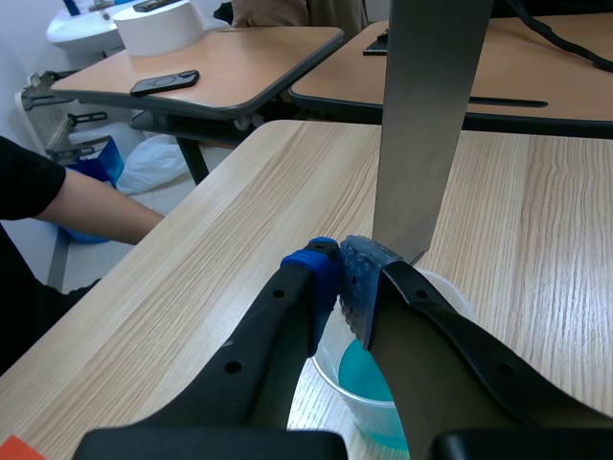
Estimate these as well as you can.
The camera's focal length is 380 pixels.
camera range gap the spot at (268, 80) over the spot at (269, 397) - 29 in.
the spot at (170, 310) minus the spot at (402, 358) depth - 11 in.
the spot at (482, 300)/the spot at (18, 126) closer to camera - The spot at (482, 300).
